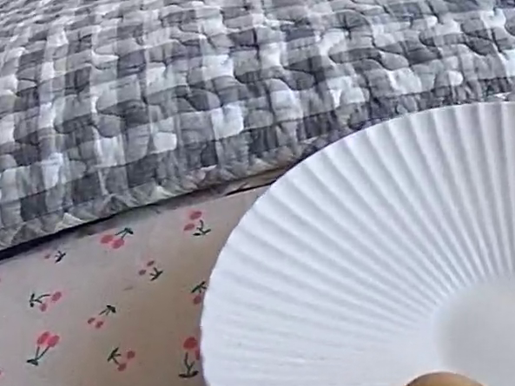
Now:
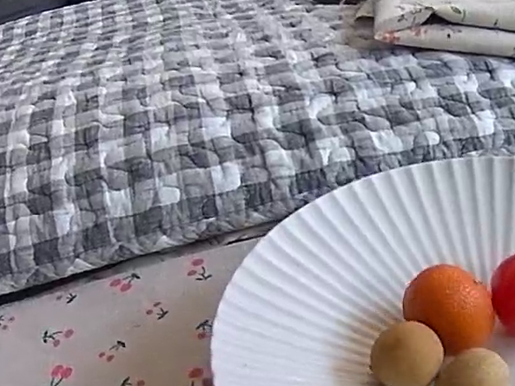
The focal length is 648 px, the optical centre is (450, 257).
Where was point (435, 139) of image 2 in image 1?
[458, 79]
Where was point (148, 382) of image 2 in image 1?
[138, 352]
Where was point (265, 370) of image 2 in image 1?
[260, 346]
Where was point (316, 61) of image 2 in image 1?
out of view
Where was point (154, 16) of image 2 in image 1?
out of view
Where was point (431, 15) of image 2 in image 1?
out of view
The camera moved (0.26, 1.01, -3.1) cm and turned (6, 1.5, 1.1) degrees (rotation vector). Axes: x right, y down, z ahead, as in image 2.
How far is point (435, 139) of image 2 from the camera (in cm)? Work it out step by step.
In image 1: (458, 79)
Lens distortion: too large to triangulate
Estimated depth ≈ 36.9 cm
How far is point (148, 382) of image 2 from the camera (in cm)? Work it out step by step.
In image 1: (138, 352)
Lens distortion: too large to triangulate
Estimated depth ≈ 25.7 cm
